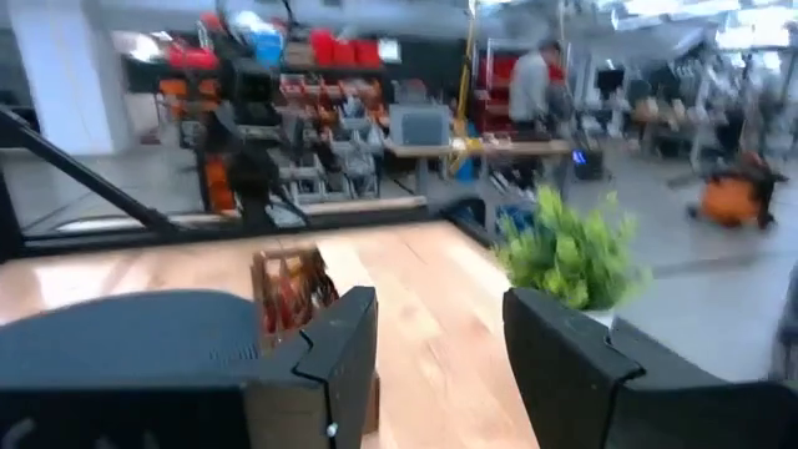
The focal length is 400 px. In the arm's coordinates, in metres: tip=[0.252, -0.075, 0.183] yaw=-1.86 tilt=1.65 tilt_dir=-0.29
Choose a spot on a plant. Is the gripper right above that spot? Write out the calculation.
Plant: at (564, 257)
Going straight down, the gripper lands: below the image
Gap right in the image ≈ 0.116 m
Gap up in the image ≈ 0.194 m
Image right, in the arm's axes = (cos(yaw), sin(yaw)) = (cos(-1.86), sin(-1.86)) = (-0.285, -0.958)
Image up, in the arm's axes = (-sin(yaw), cos(yaw)) = (0.958, -0.285)
Move = gap right × image right + gap up × image up = 0.116 × (-0.285, -0.958) + 0.194 × (0.958, -0.285) = (0.153, -0.166) m
New position = tip + move = (0.252, -0.075) + (0.153, -0.166) = (0.405, -0.241) m
Length of the move = √(0.153² + (-0.166)²) = 0.226 m
Lined up (within 0.02 m)? 0.226 ≥ 0.02, so no
